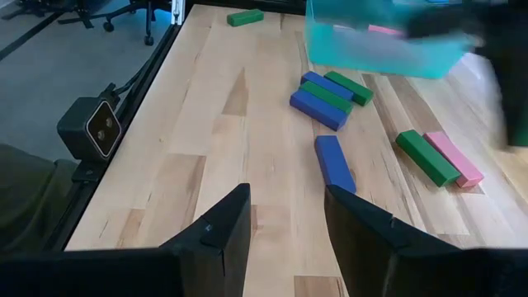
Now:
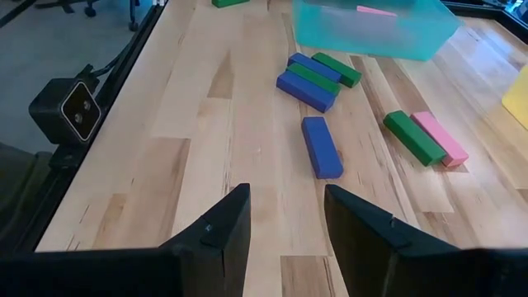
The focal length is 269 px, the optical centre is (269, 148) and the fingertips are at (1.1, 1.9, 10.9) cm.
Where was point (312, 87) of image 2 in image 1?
[325, 105]
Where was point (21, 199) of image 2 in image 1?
[38, 208]
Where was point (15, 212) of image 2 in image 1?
[30, 221]
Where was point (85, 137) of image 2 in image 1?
[106, 153]
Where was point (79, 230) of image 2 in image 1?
[99, 244]
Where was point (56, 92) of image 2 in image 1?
[82, 111]
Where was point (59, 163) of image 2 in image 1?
[81, 178]
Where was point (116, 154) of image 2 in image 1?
[135, 170]
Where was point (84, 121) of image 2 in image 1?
[106, 138]
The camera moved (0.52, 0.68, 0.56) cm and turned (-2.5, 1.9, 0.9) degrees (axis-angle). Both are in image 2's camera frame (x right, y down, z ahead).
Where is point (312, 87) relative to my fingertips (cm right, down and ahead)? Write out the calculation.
In image 1: (325, 105)
Lens distortion: small
With the camera's turn undone = (325, 105) rotated by (2.5, -1.9, -0.9) degrees = (315, 92)
Parallax in y = 92 - 87 = 5 px, too small to triangulate
Depth ~ 34.3 cm
Right of the camera = (x - centre x) * depth / focal length = (312 - 269) * 34.3 / 269 = 5.5 cm
Down from the camera = (y - centre y) * depth / focal length = (87 - 148) * 34.3 / 269 = -7.8 cm
Offset = (right, down, depth) - fingertips = (5.5, -7.8, 34.3) - (1.1, 1.9, 10.9) = (4.4, -9.7, 23.4) cm
Between the fingers? no
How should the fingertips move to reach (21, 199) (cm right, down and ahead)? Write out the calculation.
In image 1: (38, 208)
Lens distortion: small
With the camera's turn undone = (38, 208) rotated by (2.5, -1.9, -0.9) degrees = (25, 201)
Parallax in x = 25 - 21 = 4 px, too small to triangulate
Depth ~ 22.0 cm
Right of the camera ~ -20.5 cm
Down from the camera ~ 4.2 cm
Offset = (right, down, depth) - fingertips = (-20.5, 4.2, 22.0) - (1.1, 1.9, 10.9) = (-21.6, 2.3, 11.1) cm
Between the fingers? no
